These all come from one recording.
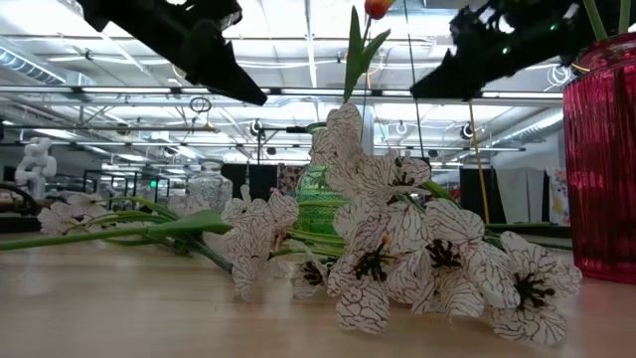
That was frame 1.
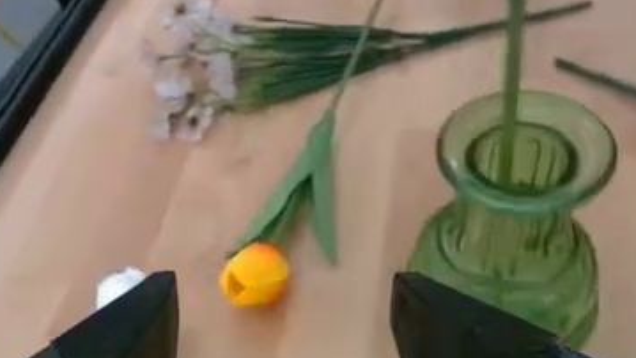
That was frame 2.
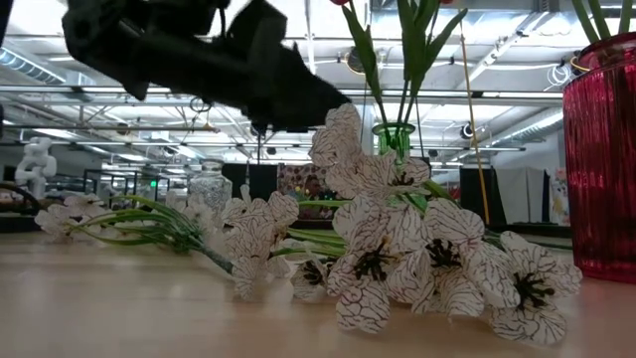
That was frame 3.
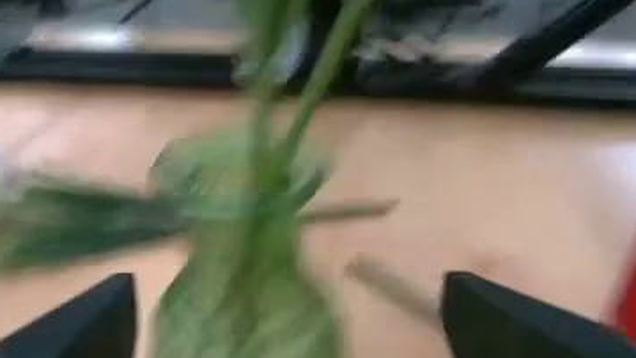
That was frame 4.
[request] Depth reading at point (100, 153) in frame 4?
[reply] Roughly 17.3 in
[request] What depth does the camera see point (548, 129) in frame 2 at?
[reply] Roughly 7.7 in
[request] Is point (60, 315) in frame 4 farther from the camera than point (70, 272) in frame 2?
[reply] No
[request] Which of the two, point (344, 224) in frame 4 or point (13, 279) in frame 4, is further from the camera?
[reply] Point (344, 224) in frame 4
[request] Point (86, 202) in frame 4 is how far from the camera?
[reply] Roughly 13.7 in
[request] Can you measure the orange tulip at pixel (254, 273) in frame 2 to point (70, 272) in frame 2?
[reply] Roughly 5.5 in
